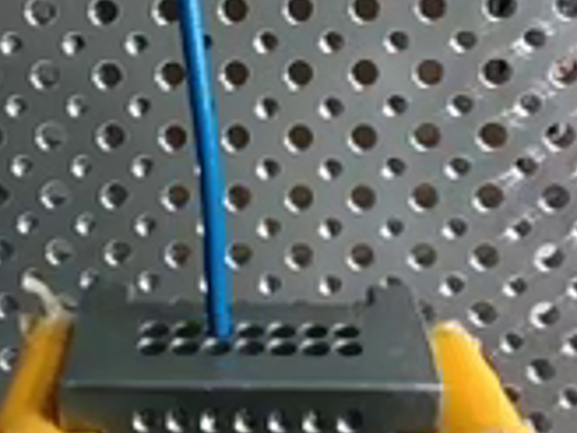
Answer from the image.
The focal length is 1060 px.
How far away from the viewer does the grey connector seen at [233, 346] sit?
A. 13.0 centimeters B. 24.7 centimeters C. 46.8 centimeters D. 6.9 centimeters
A
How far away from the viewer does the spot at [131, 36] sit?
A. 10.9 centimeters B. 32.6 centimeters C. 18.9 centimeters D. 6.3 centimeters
B
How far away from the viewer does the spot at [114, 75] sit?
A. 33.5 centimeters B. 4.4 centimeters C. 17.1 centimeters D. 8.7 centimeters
A
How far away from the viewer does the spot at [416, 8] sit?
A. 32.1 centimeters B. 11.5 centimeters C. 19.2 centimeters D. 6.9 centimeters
A
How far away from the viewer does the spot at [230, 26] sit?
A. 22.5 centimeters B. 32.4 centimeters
B
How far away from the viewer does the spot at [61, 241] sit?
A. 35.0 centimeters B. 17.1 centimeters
A
